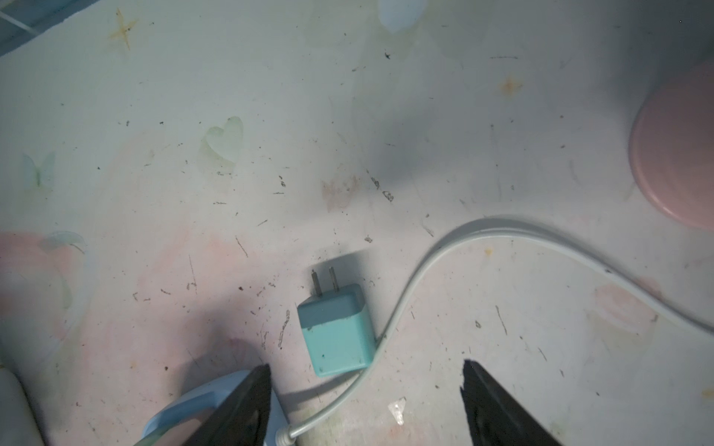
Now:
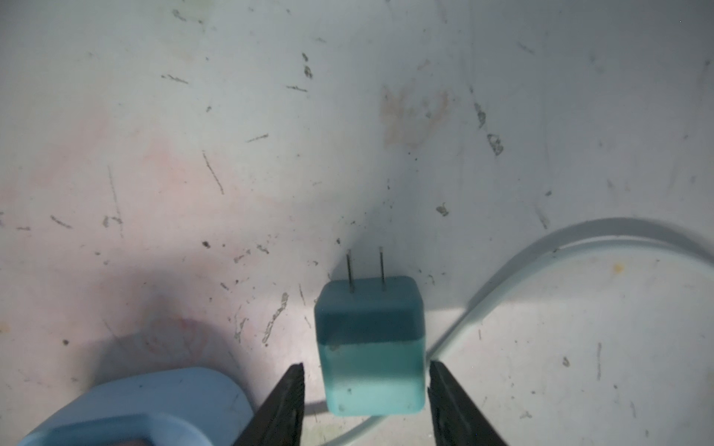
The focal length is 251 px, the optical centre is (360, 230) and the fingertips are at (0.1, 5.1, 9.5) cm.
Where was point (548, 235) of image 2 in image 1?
[437, 241]
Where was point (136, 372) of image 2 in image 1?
[205, 382]
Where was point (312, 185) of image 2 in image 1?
[294, 241]
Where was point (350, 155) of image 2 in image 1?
[311, 220]
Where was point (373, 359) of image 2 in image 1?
[332, 332]
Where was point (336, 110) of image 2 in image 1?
[300, 199]
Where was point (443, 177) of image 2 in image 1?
[364, 220]
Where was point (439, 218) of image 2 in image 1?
[367, 244]
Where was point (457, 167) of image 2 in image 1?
[370, 213]
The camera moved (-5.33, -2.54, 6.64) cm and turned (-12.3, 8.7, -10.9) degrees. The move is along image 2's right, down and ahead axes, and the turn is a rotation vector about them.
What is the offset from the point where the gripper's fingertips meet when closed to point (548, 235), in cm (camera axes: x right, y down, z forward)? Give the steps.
Match in image 1: (437, 241)
Lens distortion: small
Without the rotation = (437, 241) rotated by (12.3, -8.7, 10.9) degrees = (399, 198)
Shift in x = 399 − 548 = -149 px
Pixels from centre = 399 − 360 = 39 px
Depth = (focal length × move right − pixels from centre × move ahead) / shift = (251 × (-5.33) − 39 × 6.64) / (-149) = (-1337.83 − 258.96) / (-149) = -1596.79 / (-149) = 10.7 cm
Right of the camera = (x − centre x) × depth / focal length = (548 − 360) × 10.7 / 251 = 8.0 cm
Down from the camera = (y − centre y) × depth / focal length = (235 − 230) × 10.7 / 251 = 0.2 cm
Offset = (right, down, depth) − fingertips = (8.0, 0.2, 10.7) − (0.1, 5.1, 9.5) = (7.9, -4.9, 1.2) cm
If I closed now, would that point be between the fingertips? no
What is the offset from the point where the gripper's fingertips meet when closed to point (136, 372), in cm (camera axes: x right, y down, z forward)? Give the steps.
Match in image 1: (205, 382)
Lens distortion: small
Without the rotation = (205, 382) rotated by (12.3, -8.7, 10.9) degrees = (142, 294)
Shift in y = 294 − 372 = -78 px
Pixels from centre = 294 − 230 = 64 px
Depth = (focal length × move down − pixels from centre × move ahead) / shift = (251 × (-2.54) − 64 × 6.64) / (-78) = (-637.54 − 424.96) / (-78) = -1062.5 / (-78) = 13.6 cm
Right of the camera ≈ -12.2 cm
Down from the camera ≈ 7.2 cm
Offset = (right, down, depth) − fingertips = (-12.2, 7.2, 13.6) − (0.1, 5.1, 9.5) = (-12.3, 2.1, 4.1) cm
If I closed now, would that point be between the fingertips? no
